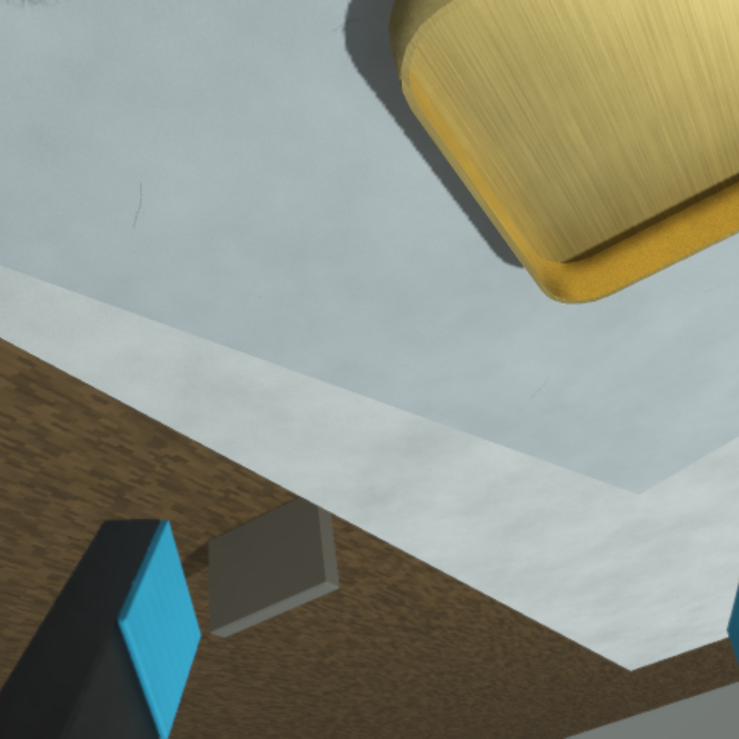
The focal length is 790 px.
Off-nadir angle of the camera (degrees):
52 deg
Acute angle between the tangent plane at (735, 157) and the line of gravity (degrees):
90 deg
